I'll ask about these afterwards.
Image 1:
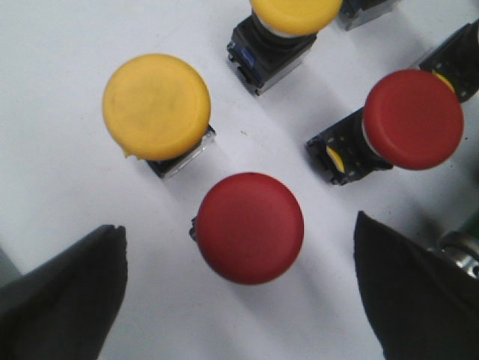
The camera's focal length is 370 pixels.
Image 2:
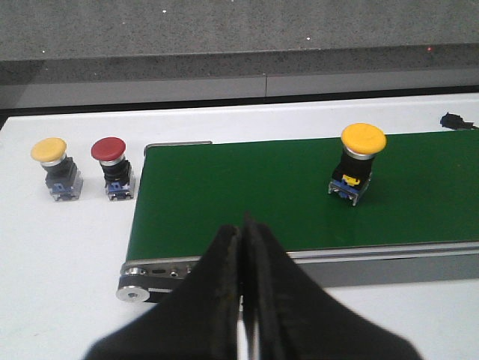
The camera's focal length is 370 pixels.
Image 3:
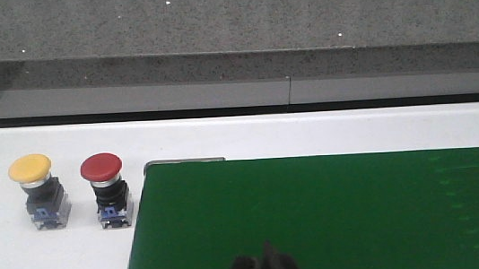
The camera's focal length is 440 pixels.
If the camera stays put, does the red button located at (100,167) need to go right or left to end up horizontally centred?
right
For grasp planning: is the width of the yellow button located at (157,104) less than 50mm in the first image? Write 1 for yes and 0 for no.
1
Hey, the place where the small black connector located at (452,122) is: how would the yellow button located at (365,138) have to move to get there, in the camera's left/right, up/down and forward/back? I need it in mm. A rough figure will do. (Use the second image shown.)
206mm to the right / 40mm up / 225mm forward
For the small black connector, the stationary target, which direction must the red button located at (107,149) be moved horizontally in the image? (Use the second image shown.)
right
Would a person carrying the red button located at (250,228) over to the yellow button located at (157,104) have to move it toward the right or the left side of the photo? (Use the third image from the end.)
left
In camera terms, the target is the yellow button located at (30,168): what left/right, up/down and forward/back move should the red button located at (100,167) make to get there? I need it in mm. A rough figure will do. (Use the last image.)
65mm to the left / 2mm down / 2mm back
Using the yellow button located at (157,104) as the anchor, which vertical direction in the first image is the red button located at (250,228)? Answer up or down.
down
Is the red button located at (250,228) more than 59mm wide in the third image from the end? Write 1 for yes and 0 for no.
0
